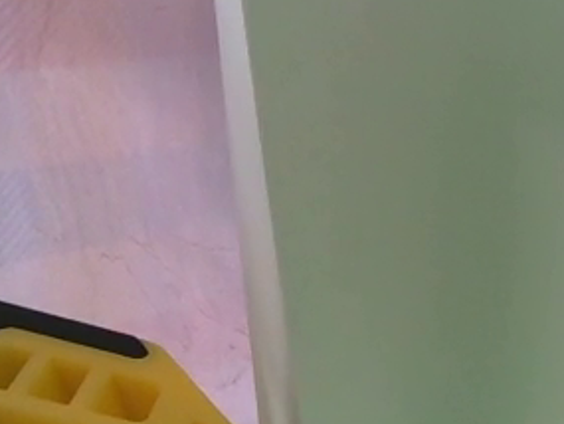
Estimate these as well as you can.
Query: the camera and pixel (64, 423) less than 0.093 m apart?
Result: No.
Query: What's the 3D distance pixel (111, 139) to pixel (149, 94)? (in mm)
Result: 48 mm.
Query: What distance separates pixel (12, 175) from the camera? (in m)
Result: 0.461 m.
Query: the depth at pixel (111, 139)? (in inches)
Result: 12.2 in.
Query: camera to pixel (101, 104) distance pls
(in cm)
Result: 31.0 cm.
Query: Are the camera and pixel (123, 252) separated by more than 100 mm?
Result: Yes.
